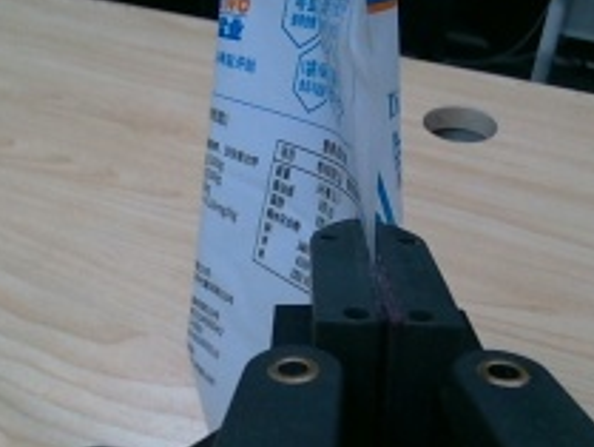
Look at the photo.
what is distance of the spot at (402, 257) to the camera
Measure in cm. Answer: Looks like 9.8 cm.
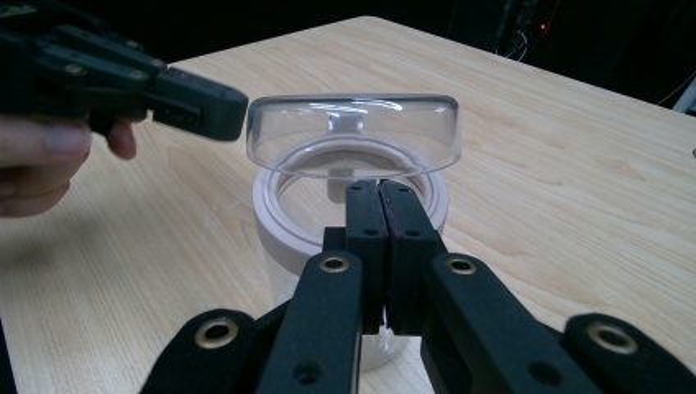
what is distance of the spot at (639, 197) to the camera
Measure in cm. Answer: Looks like 28.7 cm.
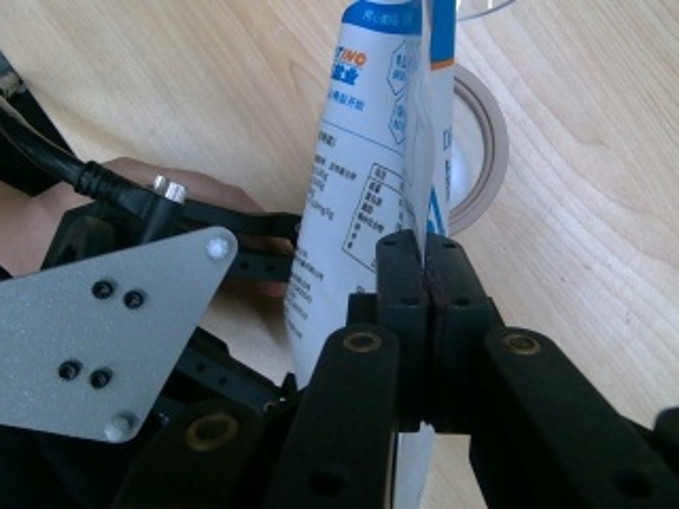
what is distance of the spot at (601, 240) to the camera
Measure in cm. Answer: Looks like 26.9 cm.
